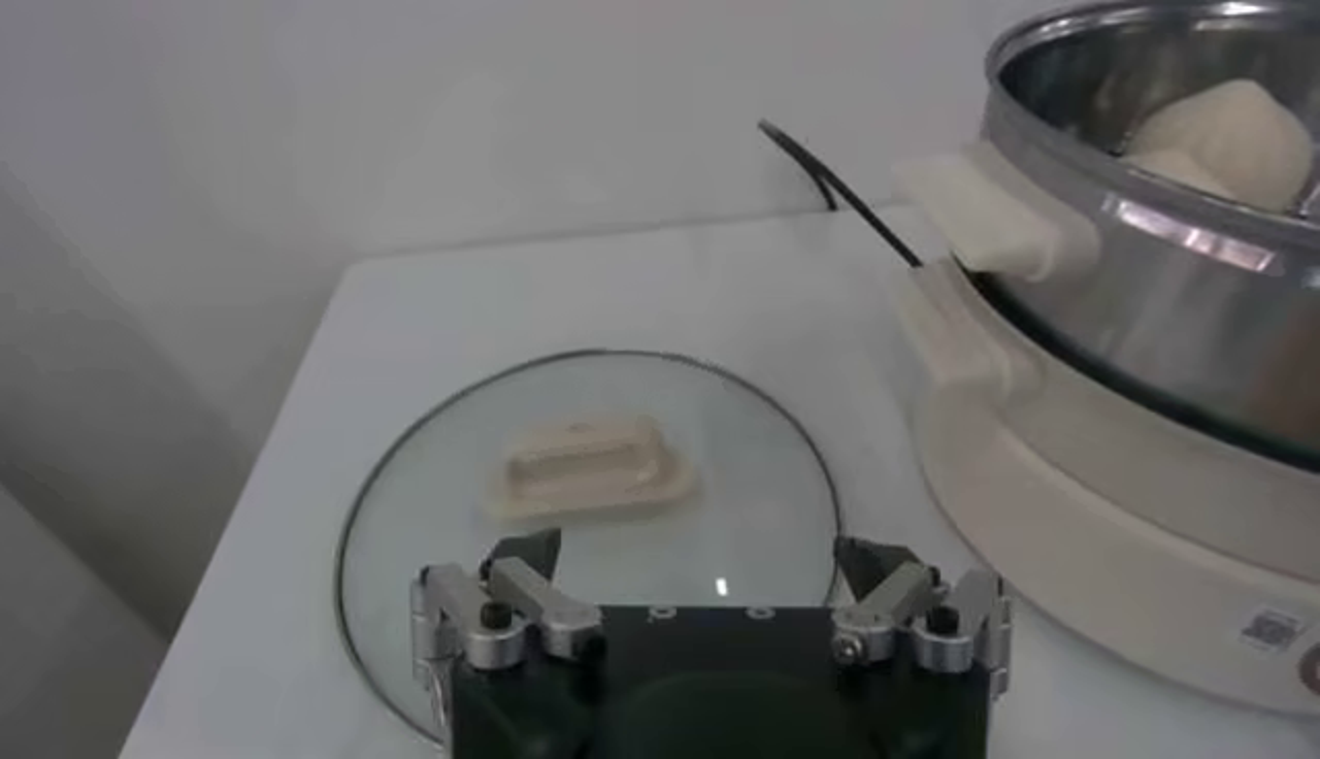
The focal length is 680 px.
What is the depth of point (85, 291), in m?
0.58
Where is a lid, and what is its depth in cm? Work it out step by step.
Position in the image: (727, 547)
Edge pixels: (336, 600), (808, 436)
Span in pixels = √((808 - 336)² + (600 - 436)²) = 500 px
Physical span ≈ 28.0 cm
Depth = focal length × physical span / span in pixels = 680 × 28.0 / 500 = 38.1 cm
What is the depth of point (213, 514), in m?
0.76
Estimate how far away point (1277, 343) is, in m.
0.20
